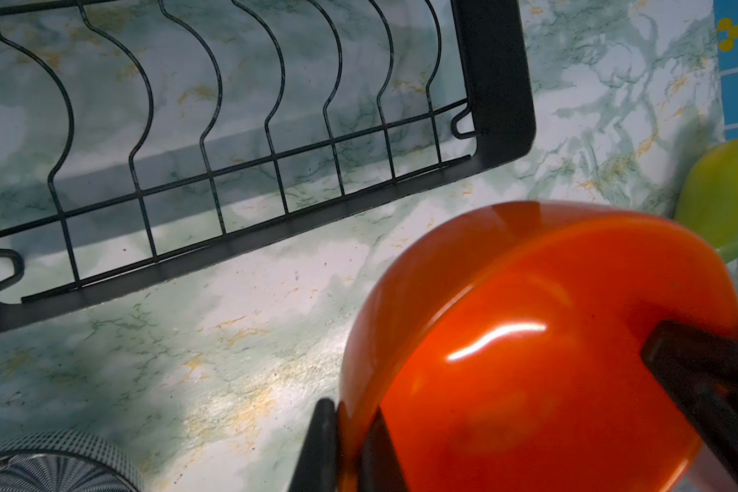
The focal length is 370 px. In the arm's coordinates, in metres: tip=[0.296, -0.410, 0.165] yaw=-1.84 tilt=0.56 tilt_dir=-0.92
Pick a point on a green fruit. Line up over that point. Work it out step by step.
Green fruit: pixel (732, 186)
Where the gripper would land: (256, 289)
Offset right in the picture ≈ 0.402 m
Offset up in the picture ≈ 0.061 m
Picture right, in the arm's axes = (cos(yaw), sin(yaw)) = (cos(-1.84), sin(-1.84)) = (-0.266, -0.964)
Picture up, in the arm's axes = (-sin(yaw), cos(yaw)) = (0.964, -0.266)
Move = offset right × picture right + offset up × picture up = 0.402 × (-0.266, -0.964) + 0.061 × (0.964, -0.266) = (-0.048, -0.404) m
Target = tip + move = (0.296, -0.410) + (-0.048, -0.404) = (0.248, -0.814) m
Distance to move = √((-0.048)² + (-0.404)²) = 0.407 m
Lined up already (within 0.02 m)? 0.407 ≥ 0.02, so no
